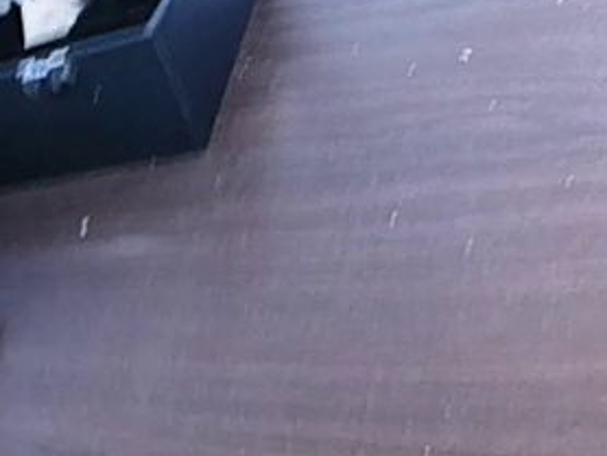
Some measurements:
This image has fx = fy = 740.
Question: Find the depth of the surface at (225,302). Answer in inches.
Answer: about 11.7 inches

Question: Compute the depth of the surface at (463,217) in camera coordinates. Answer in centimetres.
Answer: about 30.1 centimetres

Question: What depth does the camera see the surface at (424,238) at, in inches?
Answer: about 11.7 inches

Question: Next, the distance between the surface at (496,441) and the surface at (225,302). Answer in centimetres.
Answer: about 12.5 centimetres

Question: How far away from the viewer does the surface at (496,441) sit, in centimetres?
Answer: about 22.1 centimetres

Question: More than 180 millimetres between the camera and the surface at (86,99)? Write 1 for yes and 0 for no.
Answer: 1

